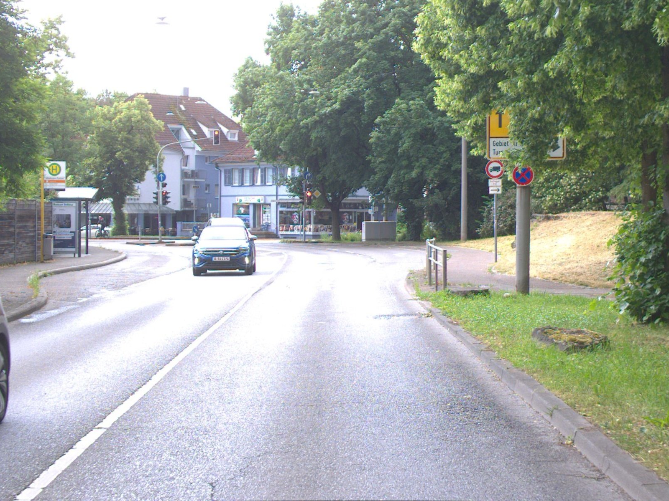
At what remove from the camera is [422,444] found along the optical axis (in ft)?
32.5

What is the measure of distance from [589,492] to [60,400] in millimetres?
5929

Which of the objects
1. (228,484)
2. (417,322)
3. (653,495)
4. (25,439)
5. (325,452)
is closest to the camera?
(653,495)

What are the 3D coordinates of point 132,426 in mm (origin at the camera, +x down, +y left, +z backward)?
(1306, 1508, -10714)

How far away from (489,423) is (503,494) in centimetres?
278

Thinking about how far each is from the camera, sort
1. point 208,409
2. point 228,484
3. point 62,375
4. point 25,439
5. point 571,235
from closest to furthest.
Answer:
point 228,484, point 25,439, point 208,409, point 62,375, point 571,235

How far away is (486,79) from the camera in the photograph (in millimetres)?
20522

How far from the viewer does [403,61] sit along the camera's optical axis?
7920 centimetres

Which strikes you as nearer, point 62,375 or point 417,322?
point 62,375

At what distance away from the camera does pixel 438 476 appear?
28.3 ft

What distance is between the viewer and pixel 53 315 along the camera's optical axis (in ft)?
80.7

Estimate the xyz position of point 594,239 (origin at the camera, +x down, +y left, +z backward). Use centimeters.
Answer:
(-36, -838, -4604)

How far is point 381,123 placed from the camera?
7876 centimetres

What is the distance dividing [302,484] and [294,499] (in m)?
0.60

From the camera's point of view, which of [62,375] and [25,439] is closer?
[25,439]

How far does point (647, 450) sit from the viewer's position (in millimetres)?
8806

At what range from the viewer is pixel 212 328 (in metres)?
21.0

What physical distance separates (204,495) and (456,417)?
3786 millimetres

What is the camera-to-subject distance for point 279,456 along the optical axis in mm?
9224

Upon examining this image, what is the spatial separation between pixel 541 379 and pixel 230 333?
7.92m

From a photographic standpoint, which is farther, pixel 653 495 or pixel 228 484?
pixel 228 484

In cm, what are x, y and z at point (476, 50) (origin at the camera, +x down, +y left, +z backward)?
(-283, -202, -2031)

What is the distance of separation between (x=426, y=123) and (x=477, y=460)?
66597mm
